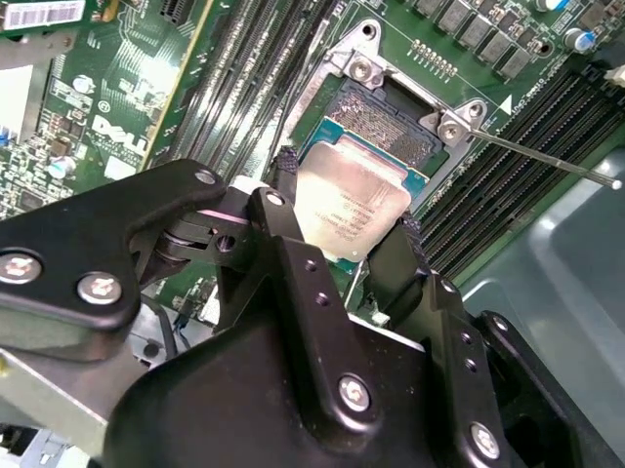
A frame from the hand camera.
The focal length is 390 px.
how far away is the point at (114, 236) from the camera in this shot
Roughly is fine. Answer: 0.07 m
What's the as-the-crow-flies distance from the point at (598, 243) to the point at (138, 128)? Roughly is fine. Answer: 0.21 m
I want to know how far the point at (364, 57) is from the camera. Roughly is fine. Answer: 0.15 m
